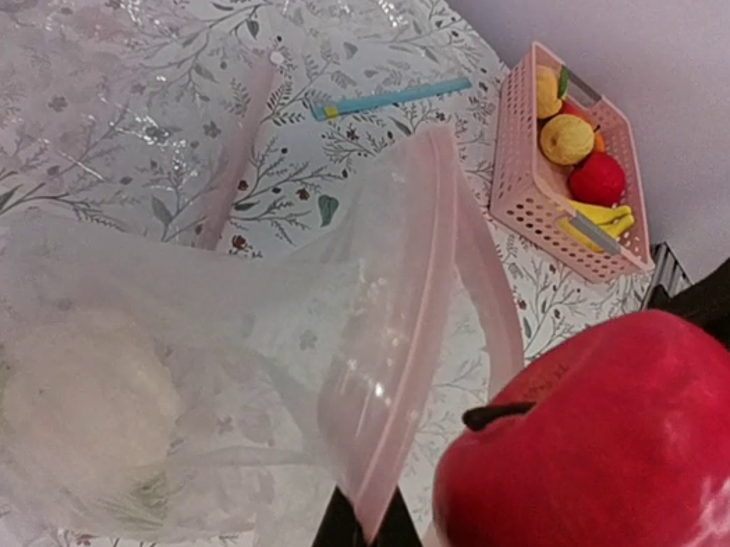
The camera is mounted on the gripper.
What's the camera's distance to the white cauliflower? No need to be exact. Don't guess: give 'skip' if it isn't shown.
26 centimeters
